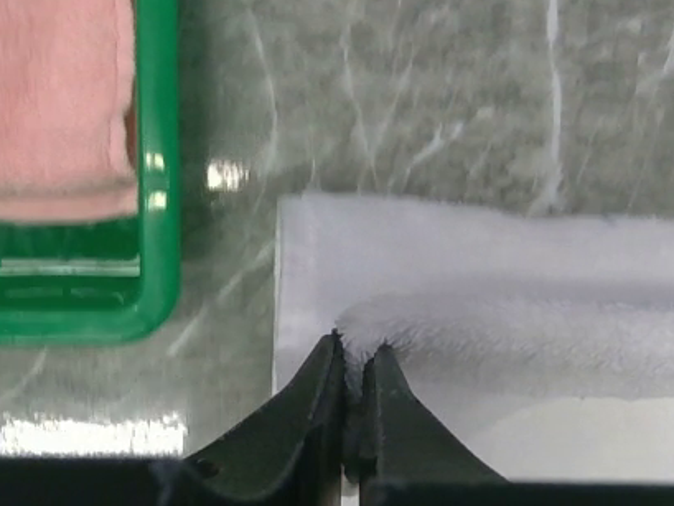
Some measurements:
the camera and the point at <266, 58> less than 10 centimeters apart? Return a boolean.
=> False
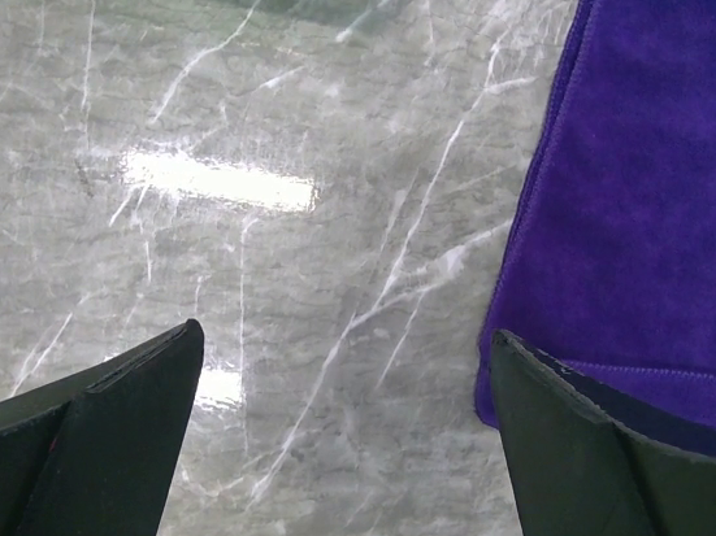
the camera and the point at <335, 114> less than 60 centimeters apart? Return a boolean.
=> True
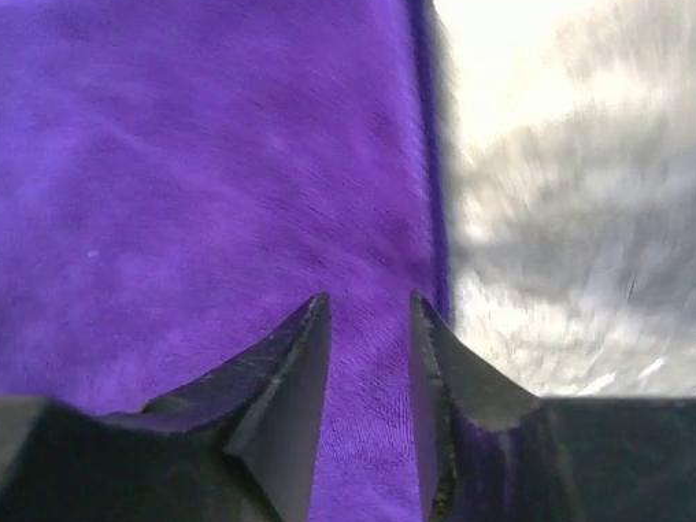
the camera and the point at <607, 217> less than 6 centimeters apart? Return a boolean.
=> False
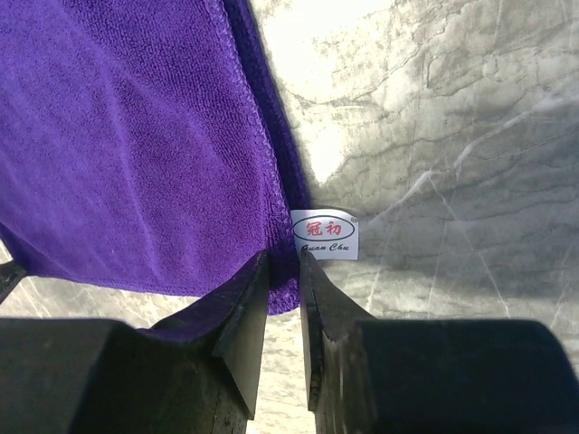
the camera and the point at <466, 95> less than 7 centimeters apart? Return a boolean.
=> False
